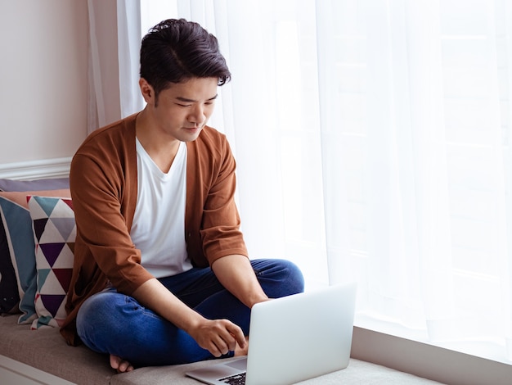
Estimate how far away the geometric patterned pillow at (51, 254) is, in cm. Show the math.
Edges: (50, 197), (55, 326)
Actual size ≈ 36.1 cm
Size in the image = √((55 − 50)² + (326 − 197)²) = 129 px
Focal length ≈ 790 px
Distance = focal length × actual size ÷ size in the image = 790 × 36.1 ÷ 129 = 221.1 cm
